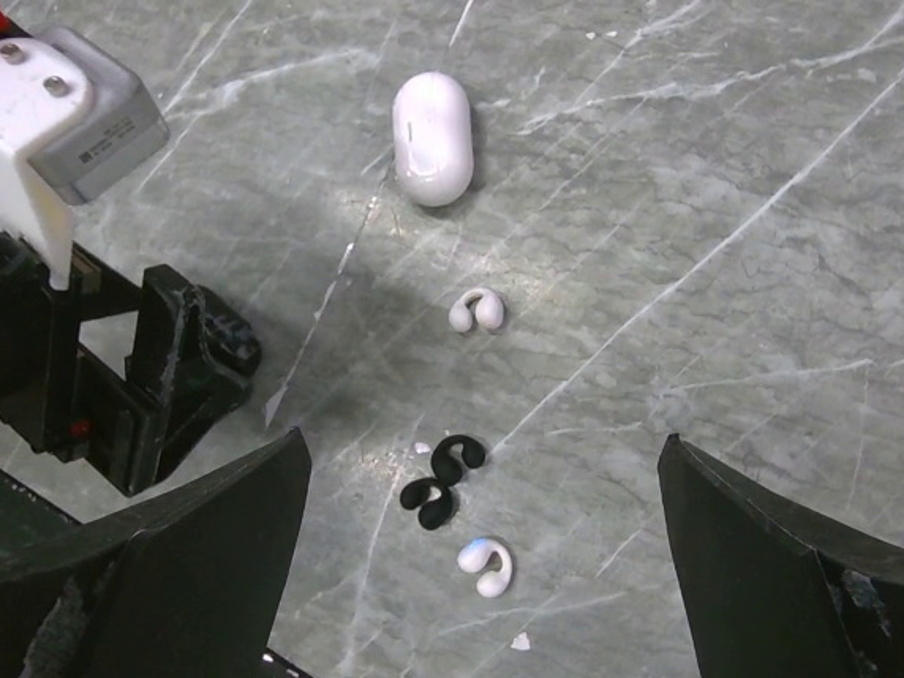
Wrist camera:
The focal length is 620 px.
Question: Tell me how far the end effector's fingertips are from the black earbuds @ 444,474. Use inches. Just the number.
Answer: 6.3

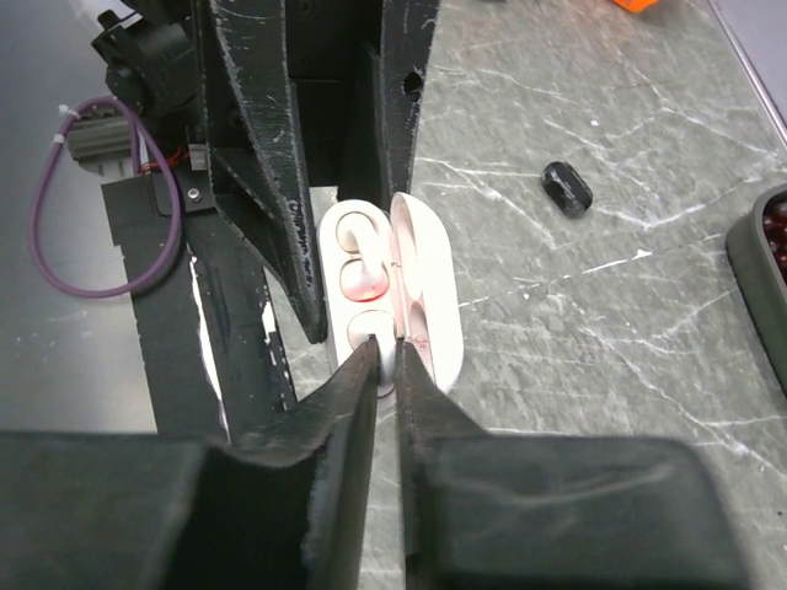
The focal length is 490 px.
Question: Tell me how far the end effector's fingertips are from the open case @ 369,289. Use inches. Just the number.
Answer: 0.8

